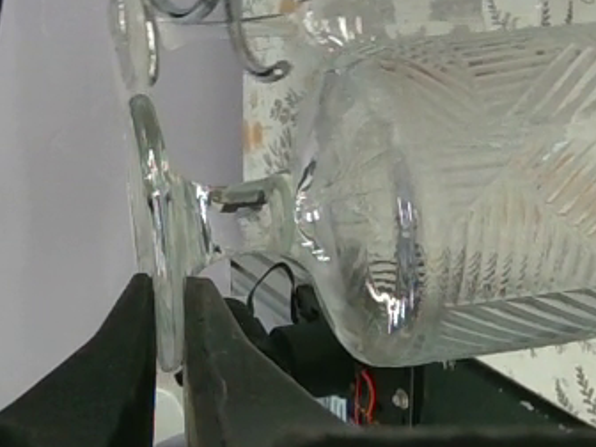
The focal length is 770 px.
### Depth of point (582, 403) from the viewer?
Looks like 17.3 inches.

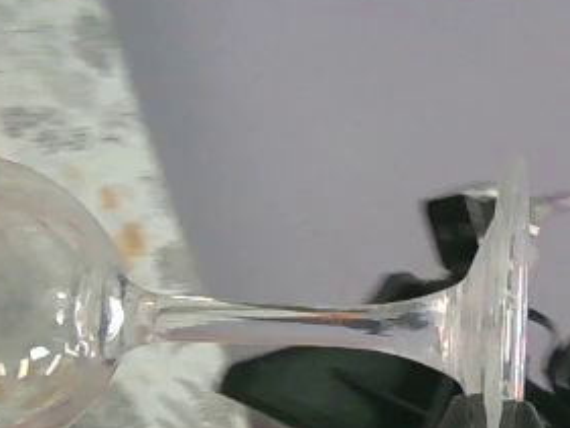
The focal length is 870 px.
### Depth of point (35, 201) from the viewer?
Looks like 7.4 inches.

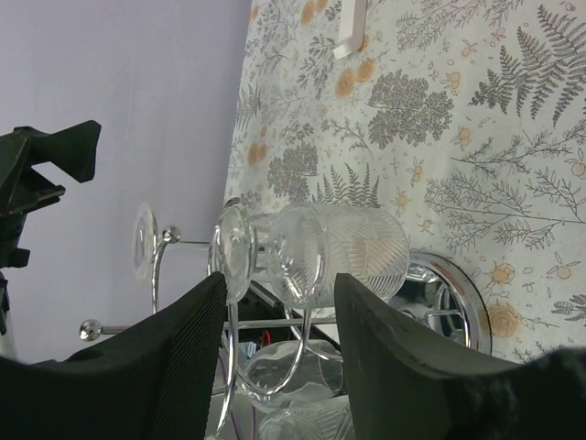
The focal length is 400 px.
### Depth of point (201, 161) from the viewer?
Looks like 34.9 inches.

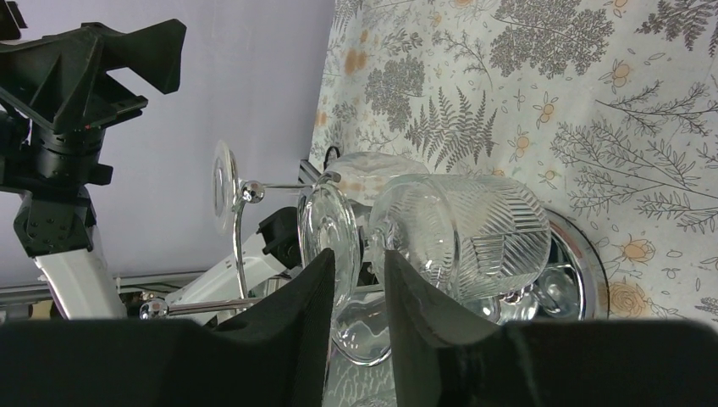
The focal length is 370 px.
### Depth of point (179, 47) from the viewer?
Looks like 13.6 inches.

